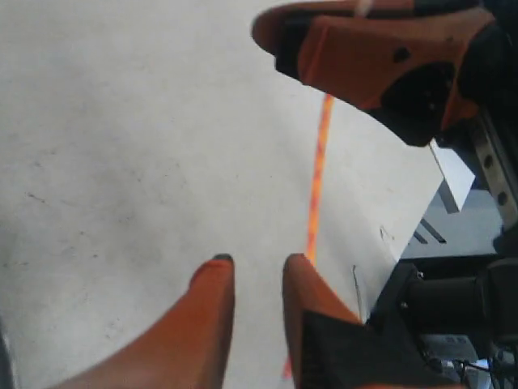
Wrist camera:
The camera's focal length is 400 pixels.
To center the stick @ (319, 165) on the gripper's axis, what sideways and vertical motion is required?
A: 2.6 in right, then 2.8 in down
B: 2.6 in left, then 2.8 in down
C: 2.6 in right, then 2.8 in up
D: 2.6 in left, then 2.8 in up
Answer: A
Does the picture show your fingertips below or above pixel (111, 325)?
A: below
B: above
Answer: B
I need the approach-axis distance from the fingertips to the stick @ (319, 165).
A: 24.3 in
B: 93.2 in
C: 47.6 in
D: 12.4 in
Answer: D
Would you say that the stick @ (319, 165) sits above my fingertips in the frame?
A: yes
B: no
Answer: A
